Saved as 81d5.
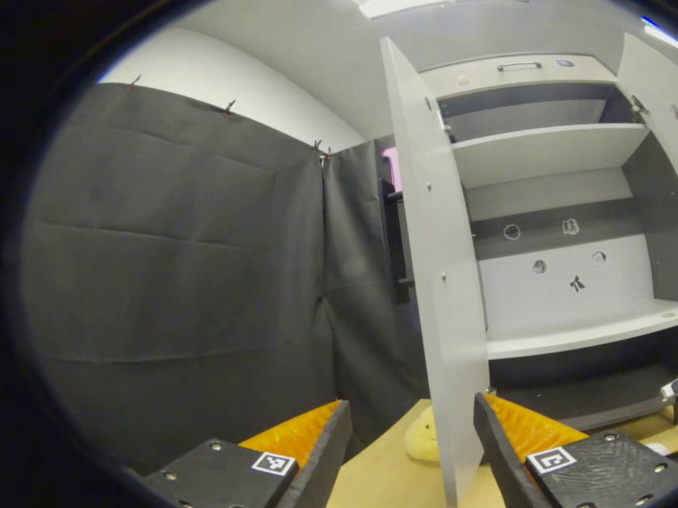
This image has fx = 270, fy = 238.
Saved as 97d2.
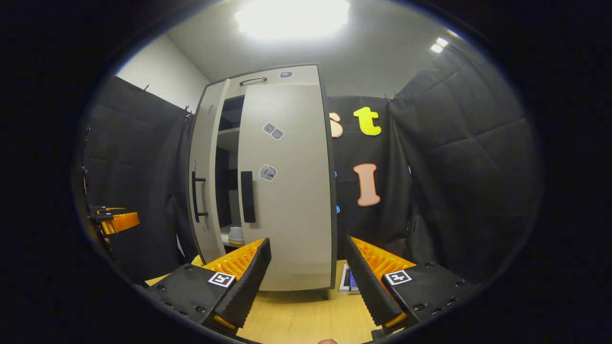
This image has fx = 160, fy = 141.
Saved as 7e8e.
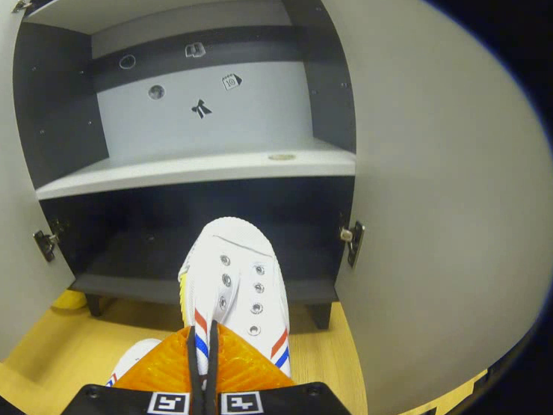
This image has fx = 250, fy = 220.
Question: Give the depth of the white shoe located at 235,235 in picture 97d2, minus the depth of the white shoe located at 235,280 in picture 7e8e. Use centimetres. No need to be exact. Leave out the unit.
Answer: 29

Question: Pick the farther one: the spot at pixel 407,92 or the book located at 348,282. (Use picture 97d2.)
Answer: spot at pixel 407,92

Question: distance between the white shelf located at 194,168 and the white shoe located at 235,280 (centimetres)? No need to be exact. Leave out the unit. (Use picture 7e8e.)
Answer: 15

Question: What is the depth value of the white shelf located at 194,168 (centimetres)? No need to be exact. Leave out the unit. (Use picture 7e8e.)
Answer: 25

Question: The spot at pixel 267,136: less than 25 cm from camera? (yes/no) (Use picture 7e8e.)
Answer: no

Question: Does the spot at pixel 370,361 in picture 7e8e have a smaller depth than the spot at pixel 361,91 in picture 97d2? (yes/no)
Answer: yes

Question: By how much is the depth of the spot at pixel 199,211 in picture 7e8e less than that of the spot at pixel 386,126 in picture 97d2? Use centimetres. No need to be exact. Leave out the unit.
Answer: 56

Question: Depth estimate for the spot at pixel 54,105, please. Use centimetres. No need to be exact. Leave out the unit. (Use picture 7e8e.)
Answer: 26

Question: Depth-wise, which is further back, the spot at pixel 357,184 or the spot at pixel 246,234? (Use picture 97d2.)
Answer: spot at pixel 357,184

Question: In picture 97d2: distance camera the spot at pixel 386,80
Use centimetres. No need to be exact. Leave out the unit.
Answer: 106

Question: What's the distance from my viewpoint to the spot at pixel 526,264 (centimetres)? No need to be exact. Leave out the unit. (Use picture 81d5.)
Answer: 48

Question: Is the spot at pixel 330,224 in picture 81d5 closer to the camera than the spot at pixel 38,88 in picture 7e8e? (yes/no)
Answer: no

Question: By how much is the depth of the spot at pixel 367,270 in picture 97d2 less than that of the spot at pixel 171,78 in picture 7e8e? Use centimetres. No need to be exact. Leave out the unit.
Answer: 33

